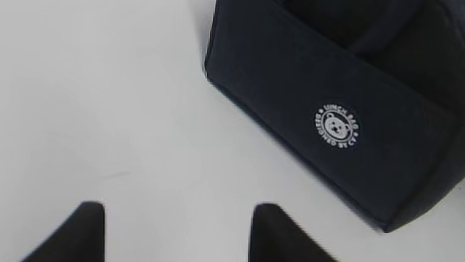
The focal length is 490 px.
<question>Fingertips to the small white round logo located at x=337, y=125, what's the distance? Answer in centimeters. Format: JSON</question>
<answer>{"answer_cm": 25.8}</answer>
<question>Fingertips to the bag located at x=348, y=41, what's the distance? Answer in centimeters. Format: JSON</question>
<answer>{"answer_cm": 24.0}</answer>
